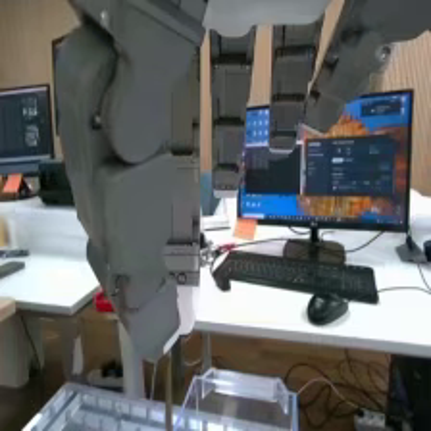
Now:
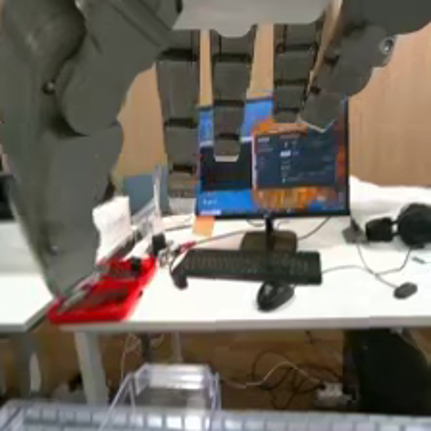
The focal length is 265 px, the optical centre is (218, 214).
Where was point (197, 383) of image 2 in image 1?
[269, 396]
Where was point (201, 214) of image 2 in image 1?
[243, 216]
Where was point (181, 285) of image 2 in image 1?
[224, 288]
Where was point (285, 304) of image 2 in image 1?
[338, 320]
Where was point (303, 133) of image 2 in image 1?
[358, 139]
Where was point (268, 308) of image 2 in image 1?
[319, 322]
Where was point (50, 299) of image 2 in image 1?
[97, 285]
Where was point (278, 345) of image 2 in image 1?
[311, 361]
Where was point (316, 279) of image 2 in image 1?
[371, 298]
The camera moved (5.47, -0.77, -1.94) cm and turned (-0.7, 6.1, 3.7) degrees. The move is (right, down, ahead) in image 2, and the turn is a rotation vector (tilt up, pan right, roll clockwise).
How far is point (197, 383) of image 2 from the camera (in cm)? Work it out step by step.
Match in image 1: (269, 396)
Lens distortion: small, but non-square pixels can throw off triangulation
Estimated depth ≈ 30.0 cm
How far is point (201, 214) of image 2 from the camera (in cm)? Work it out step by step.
Match in image 1: (243, 216)
Lens distortion: small
Without the rotation = (243, 216) rotated by (0.7, -6.1, -3.7) degrees = (215, 212)
Shift in x = 215 - 201 = 14 px
Pixels from centre = 215 - 218 = -3 px
Depth = (focal length · move right - pixels from centre · move ahead) / shift = (265 · 5.47 - (-3) · (-1.94)) / 14 = (1449.55 - 5.82) / 14 = 1443.73 / 14 = 103.1 cm
